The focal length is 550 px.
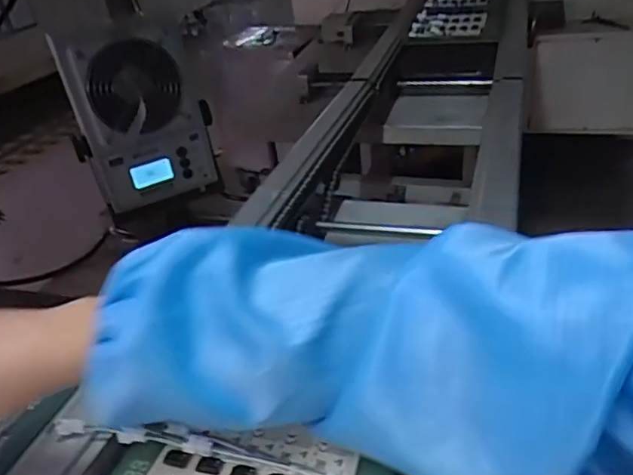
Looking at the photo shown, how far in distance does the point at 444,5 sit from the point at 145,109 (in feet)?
2.134

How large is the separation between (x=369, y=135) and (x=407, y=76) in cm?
14.0

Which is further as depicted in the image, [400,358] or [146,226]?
[146,226]

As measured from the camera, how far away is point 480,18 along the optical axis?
1024mm

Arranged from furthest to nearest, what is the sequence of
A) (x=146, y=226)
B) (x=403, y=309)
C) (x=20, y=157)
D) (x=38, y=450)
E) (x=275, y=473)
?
(x=20, y=157), (x=146, y=226), (x=38, y=450), (x=275, y=473), (x=403, y=309)

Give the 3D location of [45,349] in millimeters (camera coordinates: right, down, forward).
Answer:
(-150, 62, 304)

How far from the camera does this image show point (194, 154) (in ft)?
2.426

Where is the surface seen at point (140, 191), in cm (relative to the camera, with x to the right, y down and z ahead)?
(-23.3, -6.1, 73.4)

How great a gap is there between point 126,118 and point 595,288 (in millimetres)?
582

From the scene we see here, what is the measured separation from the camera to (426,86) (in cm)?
106.8

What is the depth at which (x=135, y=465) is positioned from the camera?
1.193 ft

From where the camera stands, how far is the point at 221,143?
2049mm

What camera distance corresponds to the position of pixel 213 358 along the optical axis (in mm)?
287

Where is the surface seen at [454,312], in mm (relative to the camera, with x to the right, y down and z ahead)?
(68, 37, 272)

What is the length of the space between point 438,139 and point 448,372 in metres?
0.803

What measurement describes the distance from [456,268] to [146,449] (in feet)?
0.789

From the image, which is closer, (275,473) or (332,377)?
(332,377)

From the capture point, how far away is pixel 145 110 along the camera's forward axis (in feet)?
2.141

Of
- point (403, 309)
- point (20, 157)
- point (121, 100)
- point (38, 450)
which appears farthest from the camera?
point (20, 157)

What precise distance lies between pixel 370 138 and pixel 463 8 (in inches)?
11.23

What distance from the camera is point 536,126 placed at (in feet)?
5.442

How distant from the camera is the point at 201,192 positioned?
78.7 centimetres
